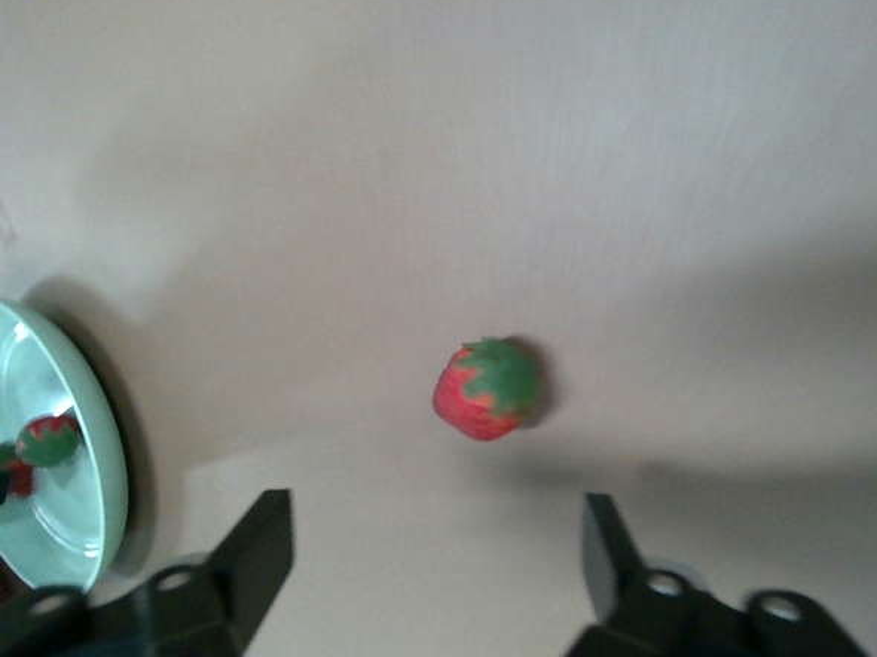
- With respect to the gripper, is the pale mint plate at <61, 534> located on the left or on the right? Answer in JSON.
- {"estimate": "left"}
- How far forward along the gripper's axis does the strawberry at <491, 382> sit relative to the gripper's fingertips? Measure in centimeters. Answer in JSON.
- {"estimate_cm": 2.5}
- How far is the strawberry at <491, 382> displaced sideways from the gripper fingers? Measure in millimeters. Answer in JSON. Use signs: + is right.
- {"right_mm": 15}
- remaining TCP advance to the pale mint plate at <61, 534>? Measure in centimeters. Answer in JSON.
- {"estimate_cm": 20.6}
